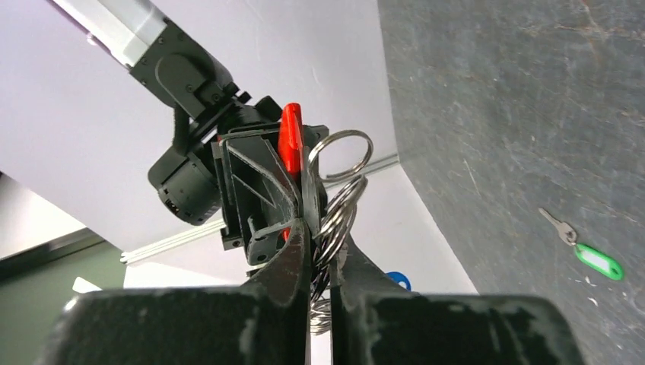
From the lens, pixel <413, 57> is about 58.5 centimeters away.
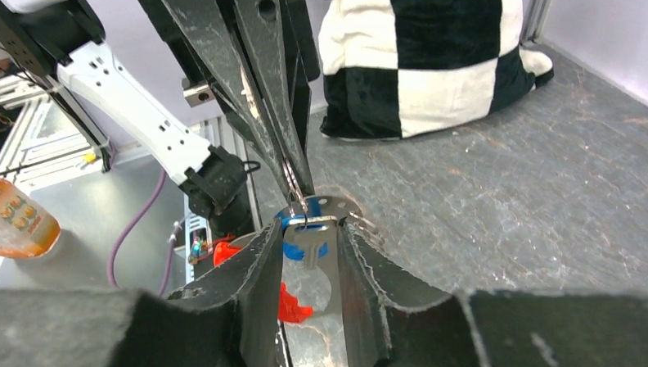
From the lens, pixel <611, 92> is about 66.7 centimeters away.
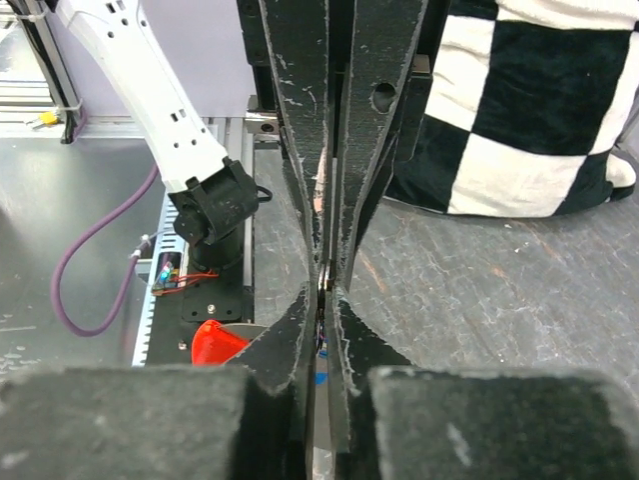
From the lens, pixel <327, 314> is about 11.0 centimeters away.
